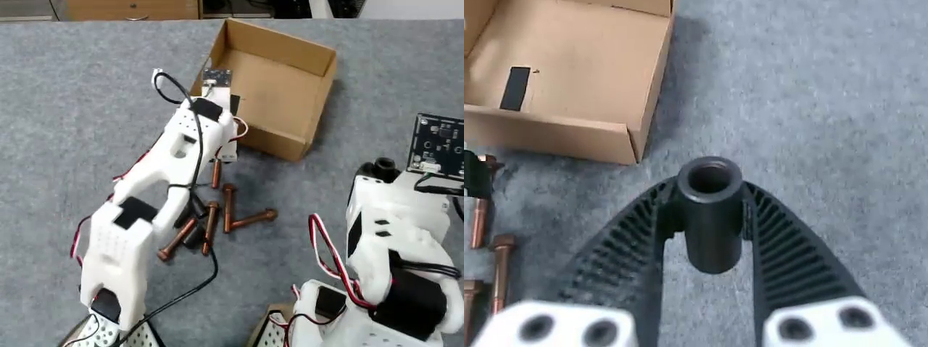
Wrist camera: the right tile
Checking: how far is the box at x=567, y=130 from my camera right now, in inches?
11.7

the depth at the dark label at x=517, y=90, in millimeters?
368

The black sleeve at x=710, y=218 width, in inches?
0.7

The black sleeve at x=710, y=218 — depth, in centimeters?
11.9

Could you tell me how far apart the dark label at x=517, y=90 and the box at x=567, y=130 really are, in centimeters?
11.1

